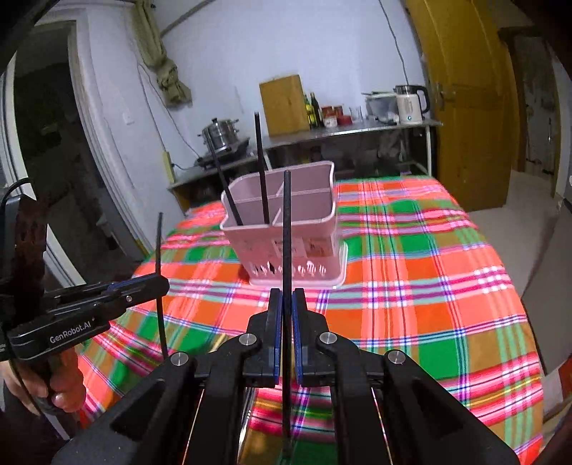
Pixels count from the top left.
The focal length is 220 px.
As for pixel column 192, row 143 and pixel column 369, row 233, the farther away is pixel column 192, row 143.
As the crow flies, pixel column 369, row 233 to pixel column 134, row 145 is 4.8 ft.
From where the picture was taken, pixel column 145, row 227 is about 4.1 ft away.
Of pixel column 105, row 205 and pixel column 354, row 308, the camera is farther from pixel column 105, row 205.
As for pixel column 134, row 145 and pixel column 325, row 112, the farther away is pixel column 325, row 112.
